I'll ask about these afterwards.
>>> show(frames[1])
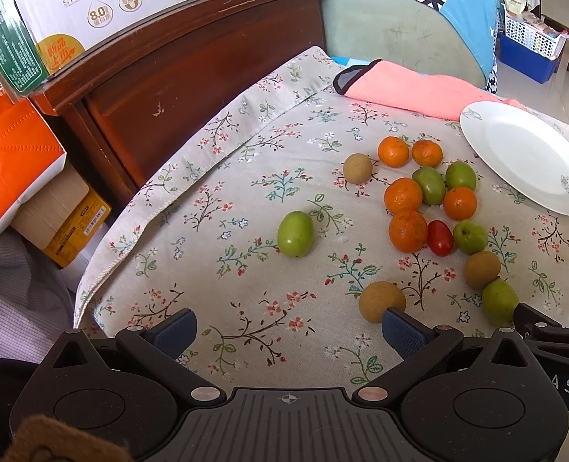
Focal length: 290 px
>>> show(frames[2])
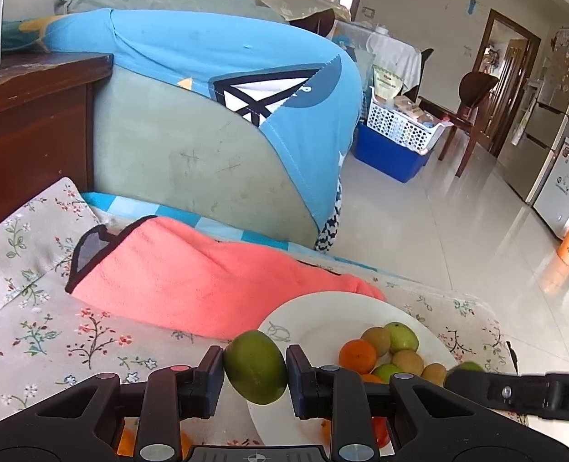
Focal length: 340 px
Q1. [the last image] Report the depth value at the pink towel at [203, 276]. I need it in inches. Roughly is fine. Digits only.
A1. 11

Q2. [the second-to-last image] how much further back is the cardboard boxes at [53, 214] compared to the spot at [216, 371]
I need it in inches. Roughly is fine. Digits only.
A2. 5

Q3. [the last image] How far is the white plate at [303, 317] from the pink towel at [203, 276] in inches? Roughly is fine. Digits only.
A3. 4

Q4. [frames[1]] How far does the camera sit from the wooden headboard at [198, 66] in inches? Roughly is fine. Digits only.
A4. 11

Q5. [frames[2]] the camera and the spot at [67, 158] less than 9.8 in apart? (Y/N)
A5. N

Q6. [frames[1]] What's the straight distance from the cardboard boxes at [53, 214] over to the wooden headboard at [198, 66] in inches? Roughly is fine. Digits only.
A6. 11

